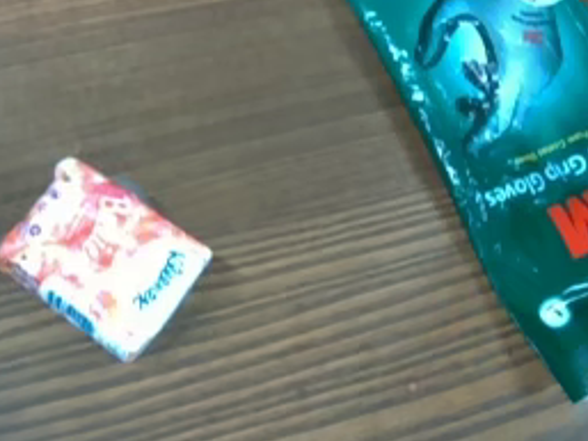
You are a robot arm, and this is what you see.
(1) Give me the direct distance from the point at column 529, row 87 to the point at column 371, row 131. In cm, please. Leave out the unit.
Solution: 8.7
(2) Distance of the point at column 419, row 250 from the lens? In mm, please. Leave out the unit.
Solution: 359
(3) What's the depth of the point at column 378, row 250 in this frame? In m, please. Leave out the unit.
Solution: 0.355
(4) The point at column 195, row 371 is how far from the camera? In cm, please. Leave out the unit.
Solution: 31.9
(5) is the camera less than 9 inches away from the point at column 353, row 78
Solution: Nope.
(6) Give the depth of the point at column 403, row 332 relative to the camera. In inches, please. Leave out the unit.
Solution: 13.5
